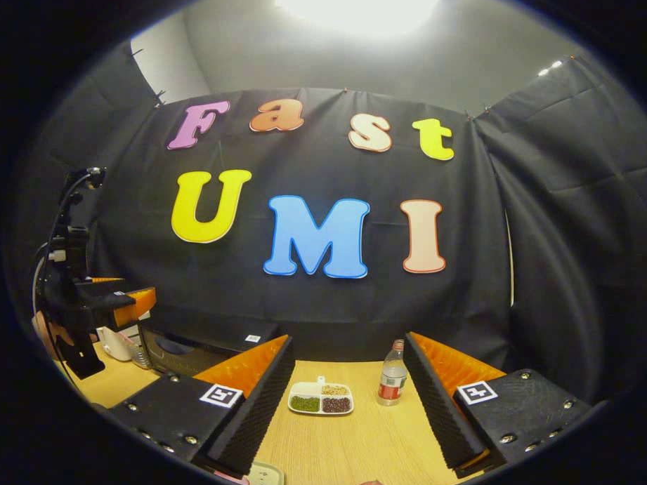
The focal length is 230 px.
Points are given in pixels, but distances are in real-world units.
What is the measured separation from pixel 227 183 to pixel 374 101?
0.86 meters

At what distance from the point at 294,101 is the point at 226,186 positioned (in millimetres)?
616

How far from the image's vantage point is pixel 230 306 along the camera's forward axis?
708mm

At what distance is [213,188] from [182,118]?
0.63m

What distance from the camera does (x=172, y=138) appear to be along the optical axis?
32.81 inches

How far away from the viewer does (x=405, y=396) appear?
1.413 ft

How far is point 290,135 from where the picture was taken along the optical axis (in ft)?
2.77

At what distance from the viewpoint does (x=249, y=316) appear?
0.70 m

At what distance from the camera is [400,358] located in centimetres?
41.4

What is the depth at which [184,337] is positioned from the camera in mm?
401

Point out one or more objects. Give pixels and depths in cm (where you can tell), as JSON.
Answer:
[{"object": "bottle", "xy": [393, 382], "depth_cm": 39.7}, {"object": "divided food tray", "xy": [321, 399], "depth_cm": 41.9}, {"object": "oven", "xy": [197, 352]}]

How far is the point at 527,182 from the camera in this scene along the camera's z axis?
1.974 feet

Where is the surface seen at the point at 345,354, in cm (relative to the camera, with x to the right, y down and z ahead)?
(6.6, 43.2, 68.2)

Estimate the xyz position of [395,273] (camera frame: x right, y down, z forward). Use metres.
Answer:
(0.248, 0.122, 0.743)

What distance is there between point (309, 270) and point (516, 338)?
2.858 ft

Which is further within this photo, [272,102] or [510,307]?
[272,102]

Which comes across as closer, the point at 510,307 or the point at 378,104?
the point at 510,307
